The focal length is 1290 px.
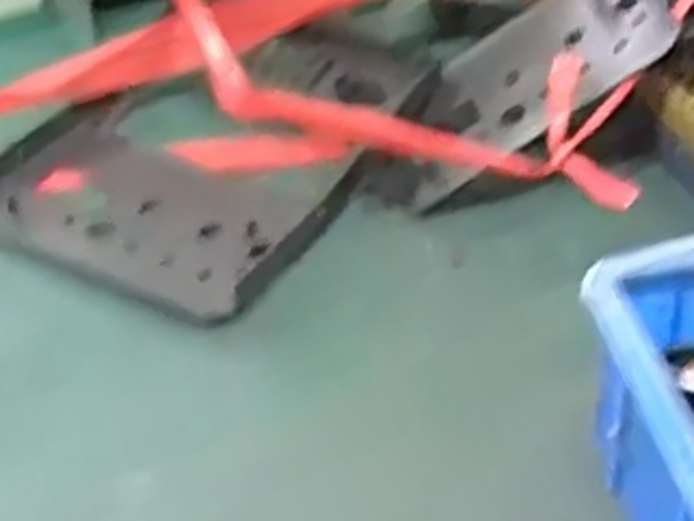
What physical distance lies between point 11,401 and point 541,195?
0.25m

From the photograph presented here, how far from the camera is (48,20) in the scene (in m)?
0.75

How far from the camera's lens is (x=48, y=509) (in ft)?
1.55

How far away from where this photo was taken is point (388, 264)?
57.7 cm

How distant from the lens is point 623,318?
1.361ft

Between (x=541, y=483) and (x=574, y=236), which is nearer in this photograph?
(x=541, y=483)

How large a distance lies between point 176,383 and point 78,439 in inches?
1.79

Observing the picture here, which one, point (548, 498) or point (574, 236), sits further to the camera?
point (574, 236)

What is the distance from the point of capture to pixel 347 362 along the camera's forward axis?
21.14 inches

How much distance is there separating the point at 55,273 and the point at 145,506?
13.4 centimetres

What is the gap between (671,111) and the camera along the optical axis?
599 millimetres

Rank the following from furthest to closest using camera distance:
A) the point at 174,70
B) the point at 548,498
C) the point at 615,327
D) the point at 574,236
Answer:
the point at 174,70, the point at 574,236, the point at 548,498, the point at 615,327

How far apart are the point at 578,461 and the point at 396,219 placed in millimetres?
162

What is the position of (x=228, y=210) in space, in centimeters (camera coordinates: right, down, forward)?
(-5.3, -2.2, 58.7)

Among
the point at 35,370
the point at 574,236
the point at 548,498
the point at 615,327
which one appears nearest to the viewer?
the point at 615,327

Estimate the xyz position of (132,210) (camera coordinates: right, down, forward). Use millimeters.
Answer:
(-97, -22, 594)

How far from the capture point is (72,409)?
509mm

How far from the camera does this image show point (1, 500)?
47.6 cm

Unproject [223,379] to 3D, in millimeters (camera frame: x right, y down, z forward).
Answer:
(-50, 48, 525)

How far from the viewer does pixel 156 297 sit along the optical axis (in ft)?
1.81

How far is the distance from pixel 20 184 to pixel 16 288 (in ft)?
0.23

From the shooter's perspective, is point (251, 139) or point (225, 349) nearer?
point (225, 349)
